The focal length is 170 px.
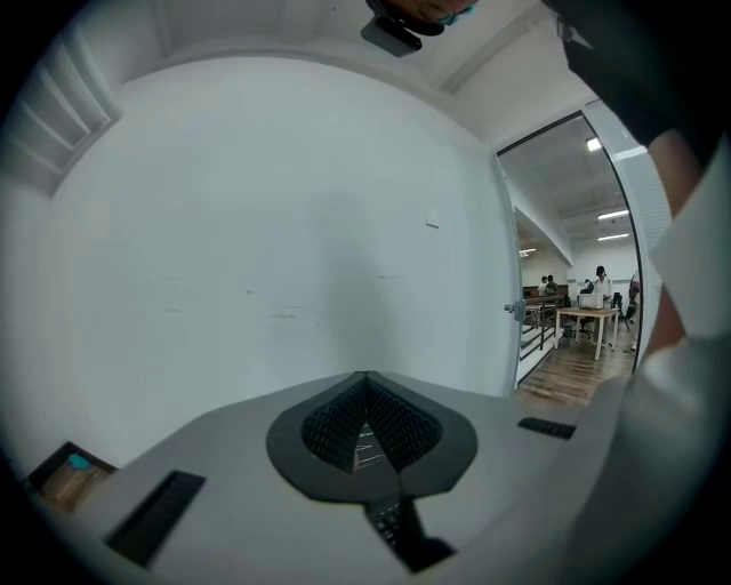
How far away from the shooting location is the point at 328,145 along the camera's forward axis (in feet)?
1.981

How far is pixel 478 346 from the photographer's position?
94.2 centimetres

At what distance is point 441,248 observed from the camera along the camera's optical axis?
0.823m

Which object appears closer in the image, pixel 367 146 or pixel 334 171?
pixel 334 171

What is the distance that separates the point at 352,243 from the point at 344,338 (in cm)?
35.9

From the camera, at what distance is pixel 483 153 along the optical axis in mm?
1127

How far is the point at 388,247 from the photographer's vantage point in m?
0.703

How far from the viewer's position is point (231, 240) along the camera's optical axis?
477 millimetres

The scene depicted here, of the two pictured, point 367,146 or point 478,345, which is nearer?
point 367,146

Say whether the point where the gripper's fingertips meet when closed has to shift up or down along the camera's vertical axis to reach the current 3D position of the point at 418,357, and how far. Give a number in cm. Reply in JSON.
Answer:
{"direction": "down", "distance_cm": 25.6}

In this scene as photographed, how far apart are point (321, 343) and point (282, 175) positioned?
641mm

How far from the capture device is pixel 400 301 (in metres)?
0.719

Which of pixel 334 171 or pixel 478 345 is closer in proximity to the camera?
pixel 334 171

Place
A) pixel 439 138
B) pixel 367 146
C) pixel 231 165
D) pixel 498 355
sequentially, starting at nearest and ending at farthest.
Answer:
pixel 231 165, pixel 367 146, pixel 439 138, pixel 498 355

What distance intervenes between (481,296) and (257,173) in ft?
4.256

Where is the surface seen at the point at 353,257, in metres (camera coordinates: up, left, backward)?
(0.125, 0.045, -0.643)

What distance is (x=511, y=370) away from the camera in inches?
46.29

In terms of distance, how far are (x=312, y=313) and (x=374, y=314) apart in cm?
23.6

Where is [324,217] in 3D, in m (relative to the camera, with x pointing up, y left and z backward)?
(0.271, 0.149, -0.602)

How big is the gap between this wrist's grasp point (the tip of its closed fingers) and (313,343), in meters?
0.525

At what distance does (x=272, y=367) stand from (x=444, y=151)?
1.499m

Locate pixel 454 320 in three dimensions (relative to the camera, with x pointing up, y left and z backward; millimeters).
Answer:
(-160, -471, -850)

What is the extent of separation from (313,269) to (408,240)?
431mm

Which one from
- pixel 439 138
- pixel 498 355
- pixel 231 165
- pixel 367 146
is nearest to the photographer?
pixel 231 165

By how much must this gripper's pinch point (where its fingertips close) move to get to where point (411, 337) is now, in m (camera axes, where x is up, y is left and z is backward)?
(-0.157, -0.199, -0.628)

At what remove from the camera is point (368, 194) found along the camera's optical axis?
0.672 meters

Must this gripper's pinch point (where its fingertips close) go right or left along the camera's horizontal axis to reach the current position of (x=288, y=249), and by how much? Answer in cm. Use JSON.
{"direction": "left", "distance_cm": 27.1}
